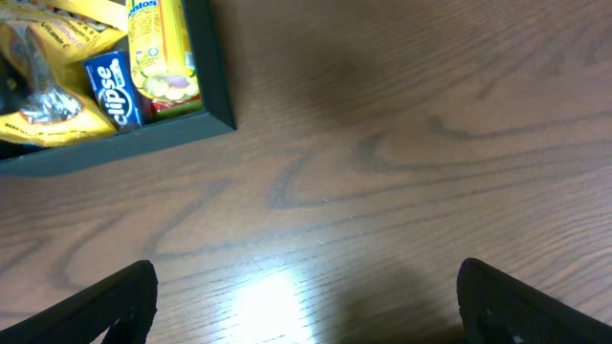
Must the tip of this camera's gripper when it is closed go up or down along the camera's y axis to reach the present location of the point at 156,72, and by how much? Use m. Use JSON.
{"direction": "up", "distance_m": 0.111}

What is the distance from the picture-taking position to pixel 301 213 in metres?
0.305

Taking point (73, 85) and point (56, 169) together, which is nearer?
point (73, 85)

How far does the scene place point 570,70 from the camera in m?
0.299

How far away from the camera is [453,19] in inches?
12.15

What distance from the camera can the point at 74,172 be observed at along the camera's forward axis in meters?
0.320

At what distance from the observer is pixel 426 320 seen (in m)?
0.292

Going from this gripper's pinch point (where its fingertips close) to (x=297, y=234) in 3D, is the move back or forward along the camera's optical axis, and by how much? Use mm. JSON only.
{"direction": "forward", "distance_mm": 209}

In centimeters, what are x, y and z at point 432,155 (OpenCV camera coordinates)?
(12.6, -1.5, 30.2)

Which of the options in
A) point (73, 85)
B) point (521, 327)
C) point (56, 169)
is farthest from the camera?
point (56, 169)

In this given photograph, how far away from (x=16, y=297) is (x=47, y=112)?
20.7 cm

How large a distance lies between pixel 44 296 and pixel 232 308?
0.640 ft

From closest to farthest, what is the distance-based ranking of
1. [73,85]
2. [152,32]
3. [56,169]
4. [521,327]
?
[521,327] < [152,32] < [73,85] < [56,169]

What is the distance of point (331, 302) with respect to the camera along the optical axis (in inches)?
11.73

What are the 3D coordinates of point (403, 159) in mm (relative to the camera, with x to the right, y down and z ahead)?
(98, -11, 303)

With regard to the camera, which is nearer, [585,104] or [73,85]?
[73,85]

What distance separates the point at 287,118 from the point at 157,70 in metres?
0.124

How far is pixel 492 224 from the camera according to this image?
29.4cm

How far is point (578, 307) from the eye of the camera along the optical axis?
0.286m

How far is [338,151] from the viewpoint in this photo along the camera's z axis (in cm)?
30.7

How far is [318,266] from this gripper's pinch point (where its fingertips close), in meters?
0.215

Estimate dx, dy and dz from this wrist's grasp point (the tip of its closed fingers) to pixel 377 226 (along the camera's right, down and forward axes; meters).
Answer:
(0.072, 0.020, 0.205)

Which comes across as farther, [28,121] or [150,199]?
[150,199]

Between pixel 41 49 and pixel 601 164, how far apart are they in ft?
1.643

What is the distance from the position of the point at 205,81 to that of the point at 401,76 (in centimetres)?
18.7

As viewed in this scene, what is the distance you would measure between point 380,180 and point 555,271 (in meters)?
0.184

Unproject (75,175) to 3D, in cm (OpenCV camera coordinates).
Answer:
(-23.7, 0.5, 32.0)
